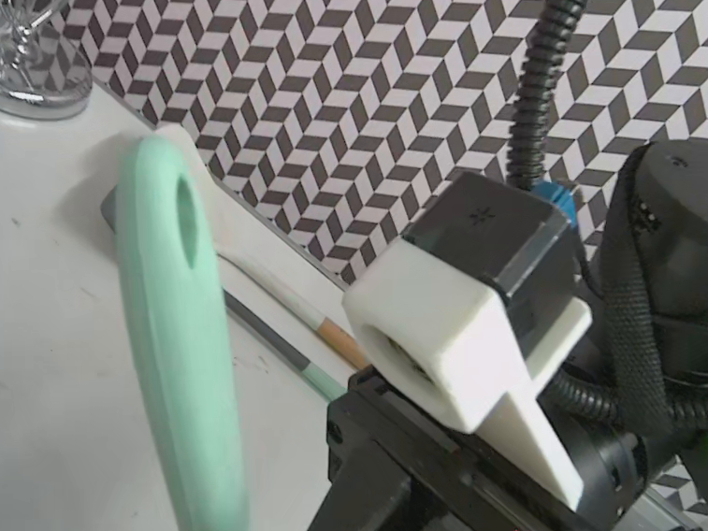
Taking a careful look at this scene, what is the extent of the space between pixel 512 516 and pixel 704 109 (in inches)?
21.09

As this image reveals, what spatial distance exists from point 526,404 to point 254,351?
0.39 m

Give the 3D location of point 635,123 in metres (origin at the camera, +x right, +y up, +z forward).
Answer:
(0.262, 0.129, 0.612)

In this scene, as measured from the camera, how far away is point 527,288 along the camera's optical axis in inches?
5.63

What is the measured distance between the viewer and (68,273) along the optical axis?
45.3 centimetres

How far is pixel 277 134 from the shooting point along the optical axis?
703 mm

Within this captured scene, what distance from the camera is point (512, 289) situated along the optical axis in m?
0.14

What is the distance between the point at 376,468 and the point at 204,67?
0.59m

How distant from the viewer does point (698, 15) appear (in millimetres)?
562

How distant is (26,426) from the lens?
36.6 cm

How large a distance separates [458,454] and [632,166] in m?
0.11

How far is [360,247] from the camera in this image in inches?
28.96

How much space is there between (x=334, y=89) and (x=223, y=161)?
0.16 metres

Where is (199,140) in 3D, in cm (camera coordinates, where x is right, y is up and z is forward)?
(-18.4, 14.0, 72.7)

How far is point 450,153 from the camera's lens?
0.67m

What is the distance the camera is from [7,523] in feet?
1.08

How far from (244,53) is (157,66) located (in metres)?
0.11

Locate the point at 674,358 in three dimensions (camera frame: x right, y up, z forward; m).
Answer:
(0.101, -0.026, 0.217)
